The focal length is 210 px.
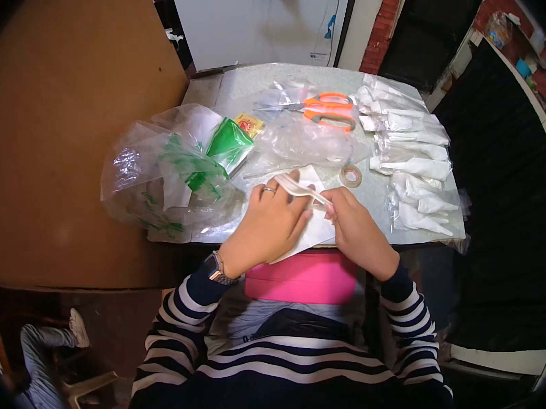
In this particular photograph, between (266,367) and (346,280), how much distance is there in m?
0.27

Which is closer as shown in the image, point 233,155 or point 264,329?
point 233,155

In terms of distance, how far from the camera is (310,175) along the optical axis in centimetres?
34.6

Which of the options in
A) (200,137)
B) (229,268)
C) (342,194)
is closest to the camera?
(229,268)

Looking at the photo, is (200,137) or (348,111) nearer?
(200,137)

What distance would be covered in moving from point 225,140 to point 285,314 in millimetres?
380

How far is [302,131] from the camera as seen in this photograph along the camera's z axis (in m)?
0.32

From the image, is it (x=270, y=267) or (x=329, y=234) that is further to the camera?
(x=270, y=267)

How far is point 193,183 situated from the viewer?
278mm

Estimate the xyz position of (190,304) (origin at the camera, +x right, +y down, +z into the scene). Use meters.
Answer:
(-0.119, 0.145, 0.261)

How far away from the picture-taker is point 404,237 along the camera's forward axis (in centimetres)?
30.5

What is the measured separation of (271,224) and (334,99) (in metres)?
0.30

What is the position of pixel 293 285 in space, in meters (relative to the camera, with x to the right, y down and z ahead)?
(0.042, 0.167, 0.408)

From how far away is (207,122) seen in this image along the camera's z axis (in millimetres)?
318

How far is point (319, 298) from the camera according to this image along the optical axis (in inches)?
16.20

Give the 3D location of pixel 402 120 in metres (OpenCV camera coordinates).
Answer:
(0.232, -0.150, 0.300)

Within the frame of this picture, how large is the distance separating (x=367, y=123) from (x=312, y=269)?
1.030 ft

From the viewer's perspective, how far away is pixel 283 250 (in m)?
0.27

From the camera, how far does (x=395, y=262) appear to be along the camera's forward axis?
23.6cm

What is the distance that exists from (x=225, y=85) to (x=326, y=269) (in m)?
0.47

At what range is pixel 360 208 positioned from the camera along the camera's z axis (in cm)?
25.6

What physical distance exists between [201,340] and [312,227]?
358 mm

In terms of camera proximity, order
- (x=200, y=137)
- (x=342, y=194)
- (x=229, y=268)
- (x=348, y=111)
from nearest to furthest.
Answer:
1. (x=229, y=268)
2. (x=342, y=194)
3. (x=200, y=137)
4. (x=348, y=111)
